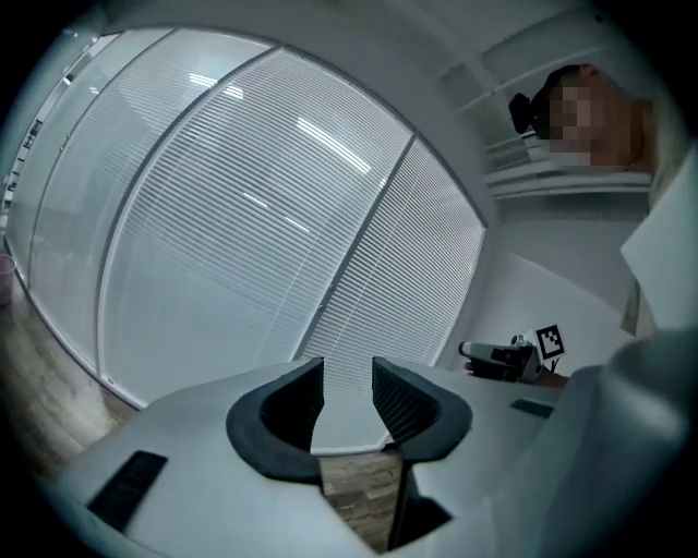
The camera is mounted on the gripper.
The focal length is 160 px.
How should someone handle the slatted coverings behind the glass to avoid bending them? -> Gently, without pulling hard
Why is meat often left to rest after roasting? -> Resting lets the juices redistribute so the meat stays moist when it is cut.
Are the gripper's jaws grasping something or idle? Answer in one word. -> Idle
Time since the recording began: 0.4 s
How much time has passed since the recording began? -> 0.4 seconds have passed since the recording began.
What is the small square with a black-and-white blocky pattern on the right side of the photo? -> It is a printed fiducial marker.
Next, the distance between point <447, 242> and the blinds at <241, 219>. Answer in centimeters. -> 133.3
